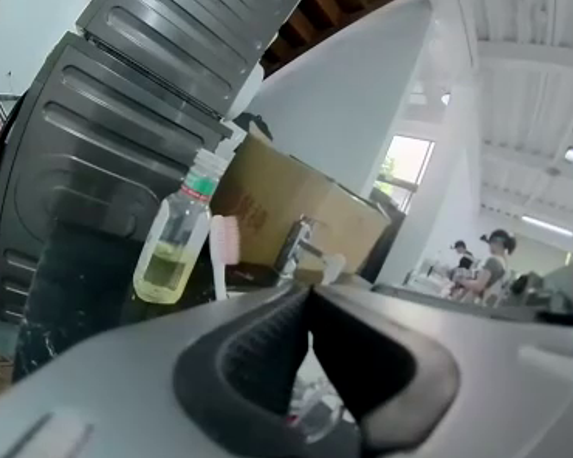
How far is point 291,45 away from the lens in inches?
66.25

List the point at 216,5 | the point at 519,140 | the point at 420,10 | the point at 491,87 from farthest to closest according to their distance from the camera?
the point at 519,140 → the point at 491,87 → the point at 420,10 → the point at 216,5

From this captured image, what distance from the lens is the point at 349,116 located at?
1327mm

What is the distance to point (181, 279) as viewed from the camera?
1.015 feet

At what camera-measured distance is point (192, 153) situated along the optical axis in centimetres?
63.7

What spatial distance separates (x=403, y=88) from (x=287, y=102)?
38.49 inches

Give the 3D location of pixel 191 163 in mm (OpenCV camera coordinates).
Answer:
(-284, -184, 648)

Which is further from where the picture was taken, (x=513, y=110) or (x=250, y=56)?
(x=513, y=110)

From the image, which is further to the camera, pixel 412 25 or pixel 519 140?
pixel 519 140

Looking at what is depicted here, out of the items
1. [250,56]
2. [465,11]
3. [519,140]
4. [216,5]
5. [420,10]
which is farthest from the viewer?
[519,140]

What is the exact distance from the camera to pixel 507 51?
3.519 feet

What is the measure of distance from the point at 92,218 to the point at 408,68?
1692 millimetres

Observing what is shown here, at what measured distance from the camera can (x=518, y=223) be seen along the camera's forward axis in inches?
166.54

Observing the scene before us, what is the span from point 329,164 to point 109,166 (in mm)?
1137

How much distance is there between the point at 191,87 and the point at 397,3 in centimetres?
177.1

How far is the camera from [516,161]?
237.1cm

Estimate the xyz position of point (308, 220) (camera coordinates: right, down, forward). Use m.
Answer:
(0.057, -0.021, 0.602)

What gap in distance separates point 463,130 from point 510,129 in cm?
146.9

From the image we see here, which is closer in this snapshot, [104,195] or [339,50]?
[104,195]

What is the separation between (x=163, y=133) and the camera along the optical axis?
1.839 ft

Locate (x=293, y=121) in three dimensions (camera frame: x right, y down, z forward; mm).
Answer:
(46, -816, 1650)

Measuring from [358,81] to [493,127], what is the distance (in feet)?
8.08

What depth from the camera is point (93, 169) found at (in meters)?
0.50
